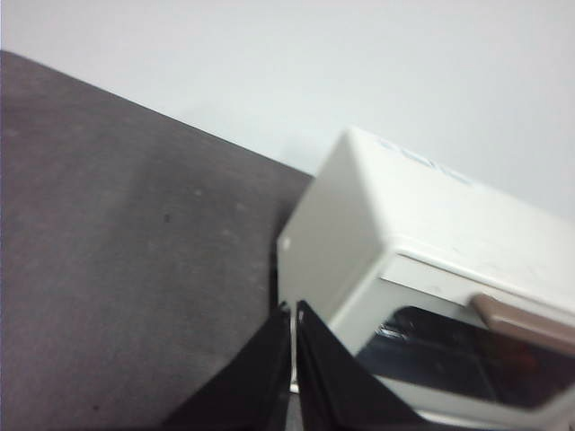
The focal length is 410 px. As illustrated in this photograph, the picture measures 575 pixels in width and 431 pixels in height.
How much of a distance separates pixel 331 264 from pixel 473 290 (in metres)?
0.110

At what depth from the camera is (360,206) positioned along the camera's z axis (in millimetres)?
328

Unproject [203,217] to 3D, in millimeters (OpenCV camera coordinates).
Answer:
(-122, 2, 549)

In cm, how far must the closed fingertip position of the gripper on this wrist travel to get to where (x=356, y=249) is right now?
18.3

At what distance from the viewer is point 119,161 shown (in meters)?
0.565

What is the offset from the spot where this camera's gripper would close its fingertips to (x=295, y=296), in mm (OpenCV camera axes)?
(1, 52, 266)

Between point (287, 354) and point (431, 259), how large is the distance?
8.05 inches

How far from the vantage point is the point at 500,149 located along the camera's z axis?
79.1cm

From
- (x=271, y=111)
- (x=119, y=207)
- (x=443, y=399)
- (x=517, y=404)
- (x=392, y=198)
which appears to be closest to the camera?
(x=392, y=198)

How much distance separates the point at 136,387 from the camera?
33.2 centimetres

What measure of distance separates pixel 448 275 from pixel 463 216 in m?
0.095

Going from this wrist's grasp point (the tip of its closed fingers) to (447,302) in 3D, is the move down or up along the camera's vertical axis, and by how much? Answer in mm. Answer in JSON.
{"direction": "down", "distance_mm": 37}

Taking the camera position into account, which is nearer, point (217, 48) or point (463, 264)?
point (463, 264)

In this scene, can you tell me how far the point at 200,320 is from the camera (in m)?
0.413

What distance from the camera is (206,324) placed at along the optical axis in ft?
1.353

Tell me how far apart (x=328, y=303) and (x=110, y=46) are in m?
0.577

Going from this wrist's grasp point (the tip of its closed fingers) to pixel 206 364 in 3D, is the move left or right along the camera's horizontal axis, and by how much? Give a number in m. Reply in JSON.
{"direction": "left", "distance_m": 0.081}

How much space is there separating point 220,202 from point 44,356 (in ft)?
1.039

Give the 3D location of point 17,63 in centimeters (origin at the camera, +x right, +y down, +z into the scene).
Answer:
(-43.6, -24.1, 64.3)

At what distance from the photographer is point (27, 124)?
537 millimetres

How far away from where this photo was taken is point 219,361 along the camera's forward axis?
15.19 inches

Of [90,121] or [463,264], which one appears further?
[90,121]

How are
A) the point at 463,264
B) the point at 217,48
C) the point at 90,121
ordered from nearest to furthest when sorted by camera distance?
the point at 463,264, the point at 90,121, the point at 217,48

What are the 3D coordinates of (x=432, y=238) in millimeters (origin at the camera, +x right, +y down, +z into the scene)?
(101, 16, 298)

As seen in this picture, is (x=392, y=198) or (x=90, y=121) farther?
(x=90, y=121)

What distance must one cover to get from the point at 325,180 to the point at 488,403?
0.275m

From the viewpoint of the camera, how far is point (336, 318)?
0.310m
